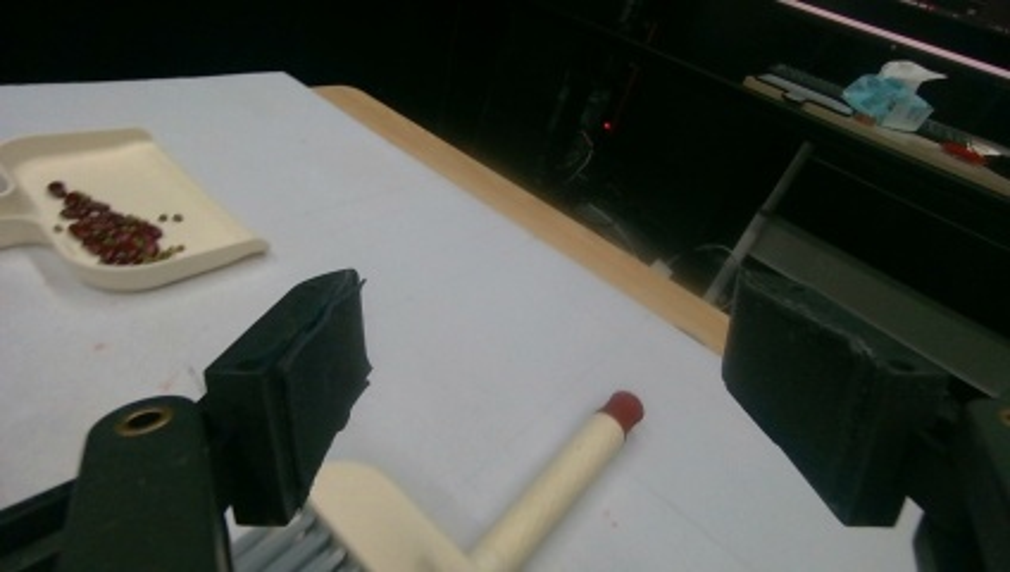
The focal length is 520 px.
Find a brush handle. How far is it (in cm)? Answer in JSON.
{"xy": [510, 542], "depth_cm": 22.1}
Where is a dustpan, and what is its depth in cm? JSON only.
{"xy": [110, 165], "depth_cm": 38.4}
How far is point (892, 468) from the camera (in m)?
0.07
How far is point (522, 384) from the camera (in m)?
0.32
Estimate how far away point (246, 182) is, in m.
0.41
